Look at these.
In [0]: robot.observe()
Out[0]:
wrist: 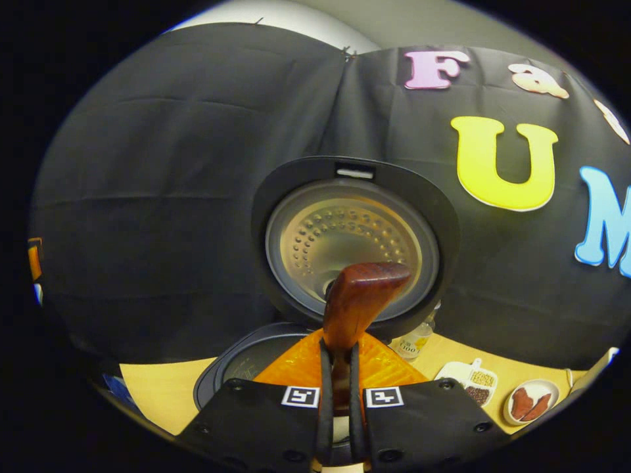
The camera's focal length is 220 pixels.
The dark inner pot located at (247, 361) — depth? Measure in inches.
approx. 8.3 inches
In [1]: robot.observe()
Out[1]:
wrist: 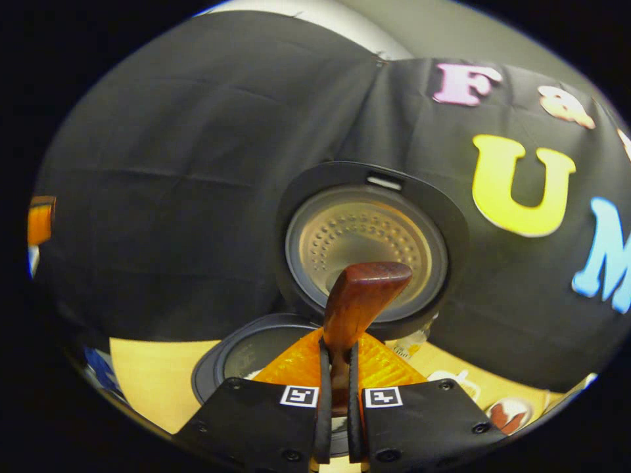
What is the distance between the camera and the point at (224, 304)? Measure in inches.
approx. 30.6 inches
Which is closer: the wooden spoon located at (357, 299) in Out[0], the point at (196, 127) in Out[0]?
the wooden spoon located at (357, 299) in Out[0]
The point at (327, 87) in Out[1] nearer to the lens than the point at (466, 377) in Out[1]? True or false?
false
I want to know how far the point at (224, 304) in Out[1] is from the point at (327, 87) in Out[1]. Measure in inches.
approx. 44.9 inches
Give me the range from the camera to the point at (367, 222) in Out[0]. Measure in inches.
approx. 7.9 inches
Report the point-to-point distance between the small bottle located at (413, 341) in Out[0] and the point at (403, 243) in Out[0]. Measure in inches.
approx. 13.4 inches
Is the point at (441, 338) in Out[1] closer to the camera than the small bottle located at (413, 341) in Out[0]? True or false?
false
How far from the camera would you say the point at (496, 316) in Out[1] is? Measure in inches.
approx. 15.6 inches
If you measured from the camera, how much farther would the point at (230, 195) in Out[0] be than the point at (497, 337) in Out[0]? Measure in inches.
approx. 12.0 inches
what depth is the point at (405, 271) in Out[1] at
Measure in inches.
approx. 3.1 inches
